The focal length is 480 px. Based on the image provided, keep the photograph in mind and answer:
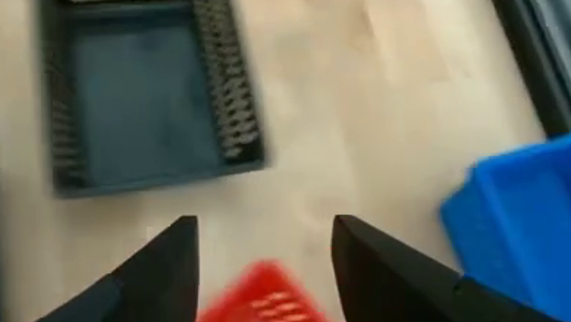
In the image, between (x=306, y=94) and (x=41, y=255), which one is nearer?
(x=41, y=255)

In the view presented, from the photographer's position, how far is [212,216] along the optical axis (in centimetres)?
28.2

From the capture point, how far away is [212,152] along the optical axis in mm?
290

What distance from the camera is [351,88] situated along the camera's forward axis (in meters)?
0.34

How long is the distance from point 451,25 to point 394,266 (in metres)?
0.34

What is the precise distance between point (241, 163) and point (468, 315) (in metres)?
0.18

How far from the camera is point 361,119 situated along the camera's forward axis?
0.33 m

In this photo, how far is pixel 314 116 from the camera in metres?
0.32

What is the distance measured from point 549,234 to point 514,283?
8.0cm

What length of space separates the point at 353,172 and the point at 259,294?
10.9 centimetres

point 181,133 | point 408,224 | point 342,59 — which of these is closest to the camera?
point 181,133

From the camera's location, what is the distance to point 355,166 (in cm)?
32.1

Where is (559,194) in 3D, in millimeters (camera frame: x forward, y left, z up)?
(354, -186, -23)

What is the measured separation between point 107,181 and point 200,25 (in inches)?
4.64

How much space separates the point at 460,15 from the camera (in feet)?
1.27

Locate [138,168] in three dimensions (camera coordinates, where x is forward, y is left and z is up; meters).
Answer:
(0.274, 0.087, -0.004)

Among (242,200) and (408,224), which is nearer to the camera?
(242,200)

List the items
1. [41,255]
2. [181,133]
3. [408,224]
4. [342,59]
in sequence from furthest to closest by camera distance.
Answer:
[342,59] > [408,224] > [181,133] > [41,255]

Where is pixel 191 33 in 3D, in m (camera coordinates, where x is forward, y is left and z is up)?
(0.311, 0.063, 0.085)

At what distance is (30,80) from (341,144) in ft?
0.66

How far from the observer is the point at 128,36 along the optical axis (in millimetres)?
297

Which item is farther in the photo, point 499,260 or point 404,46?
point 404,46

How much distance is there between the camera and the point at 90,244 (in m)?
0.26
